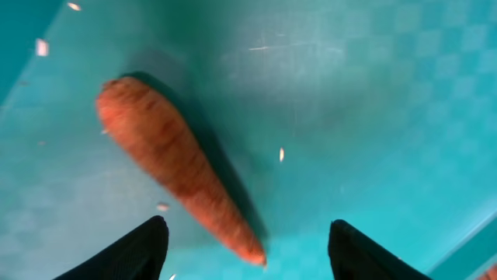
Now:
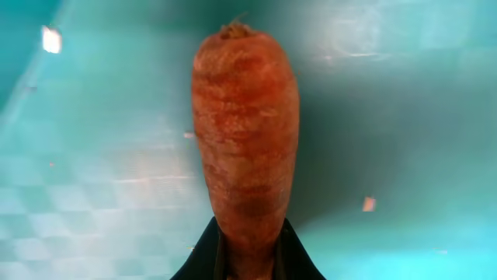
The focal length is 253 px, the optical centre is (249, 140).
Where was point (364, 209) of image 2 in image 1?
[280, 158]
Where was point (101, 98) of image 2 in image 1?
[78, 88]
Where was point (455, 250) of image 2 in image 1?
[350, 188]
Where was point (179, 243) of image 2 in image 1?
[144, 203]
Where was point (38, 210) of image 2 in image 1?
[25, 184]
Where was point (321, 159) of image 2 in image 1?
[242, 124]
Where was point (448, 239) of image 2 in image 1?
[343, 179]
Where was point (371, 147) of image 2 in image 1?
[275, 112]
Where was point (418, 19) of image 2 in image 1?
[286, 26]
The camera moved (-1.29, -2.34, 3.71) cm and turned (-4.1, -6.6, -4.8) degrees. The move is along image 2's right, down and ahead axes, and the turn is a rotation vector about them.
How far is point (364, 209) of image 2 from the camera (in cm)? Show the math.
Match in image 1: (280, 158)
Lens distortion: small
Without the rotation = (280, 158) rotated by (4.1, 6.6, 4.8) degrees = (309, 144)
Disparity in y = 144 - 209 = -65 px
Pixels from centre = 144 - 140 = 4 px
Depth = (focal length * move down - pixels from centre * move ahead) / disparity = (253 * (-2.34) - 4 * 3.71) / (-65) = (-592.02 - 14.84) / (-65) = -606.86 / (-65) = 9.3 cm
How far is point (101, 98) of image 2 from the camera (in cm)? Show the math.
Match in image 1: (78, 88)
Lens distortion: small
Without the rotation = (78, 88) rotated by (4.1, 6.6, 4.8) degrees = (120, 61)
Disparity in y = 61 - 98 = -37 px
Pixels from centre = 61 - 140 = -79 px
Depth = (focal length * move down - pixels from centre * move ahead) / disparity = (253 * (-2.34) - (-79) * 3.71) / (-37) = (-592.02 - (-293.09)) / (-37) = -298.93 / (-37) = 8.1 cm
